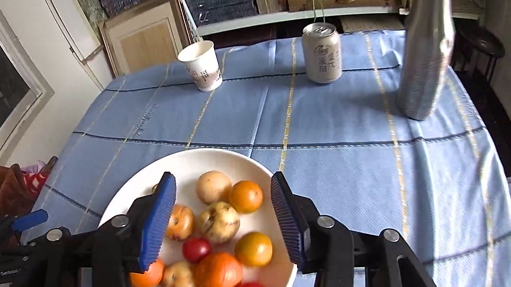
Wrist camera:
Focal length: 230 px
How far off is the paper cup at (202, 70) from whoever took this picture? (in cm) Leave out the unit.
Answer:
42.7
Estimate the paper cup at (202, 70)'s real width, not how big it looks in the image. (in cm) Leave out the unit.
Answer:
6.1
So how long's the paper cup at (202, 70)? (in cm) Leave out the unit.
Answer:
10.4
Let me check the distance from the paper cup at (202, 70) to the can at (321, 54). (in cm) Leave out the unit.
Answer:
21.6
